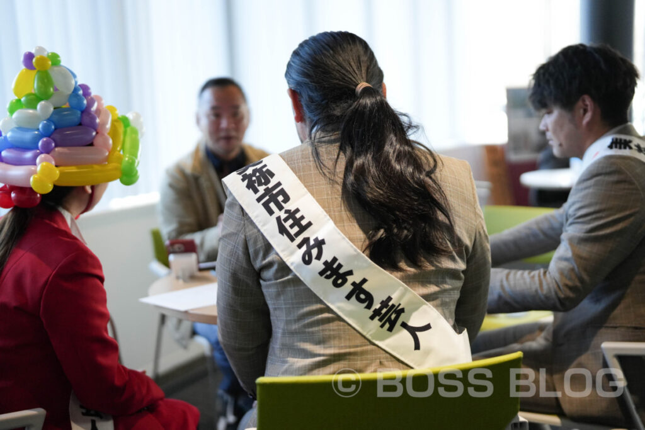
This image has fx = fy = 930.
Q1. Give me the range from the camera to the purple balloon near (74, 136). I need it in m.
A1. Approximately 2.1 m.

Q2. Let me check the distance from the purple balloon near (74, 136) to the yellow balloon near (87, 175). I need it in m.
A2. I'd say 0.1 m.

Q3. How far is the pink balloon near (80, 156) from where the picture was taken? I need it in m.
A3. About 2.1 m.

